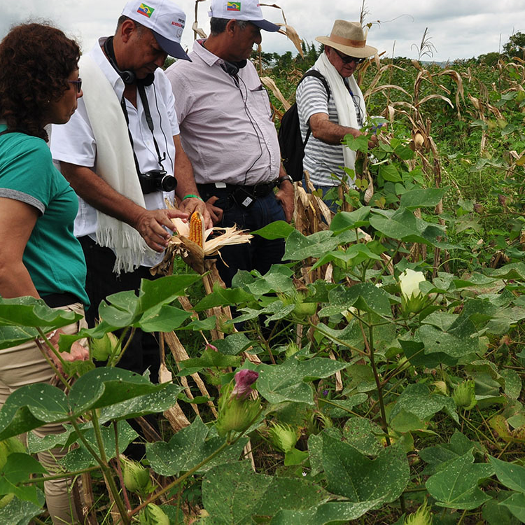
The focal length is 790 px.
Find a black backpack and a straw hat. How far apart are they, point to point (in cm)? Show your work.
Black backpack: at (295, 134), depth ≈ 367.0 cm
Straw hat: at (348, 39), depth ≈ 365.7 cm
Gap across the image ≈ 50.5 cm
Depth gap = 367.0 − 365.7 = 1.3 cm
Straight-line distance = √(gap across the image² + depth gap²) = √(50.5² + 1.3²) = 50.5 cm
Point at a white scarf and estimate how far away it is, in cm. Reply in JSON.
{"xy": [112, 165], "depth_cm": 257.3}
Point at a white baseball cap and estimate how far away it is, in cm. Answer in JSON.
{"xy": [241, 8], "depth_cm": 312.3}
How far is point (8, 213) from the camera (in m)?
2.085
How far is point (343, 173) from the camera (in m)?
3.458
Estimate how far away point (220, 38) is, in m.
3.162
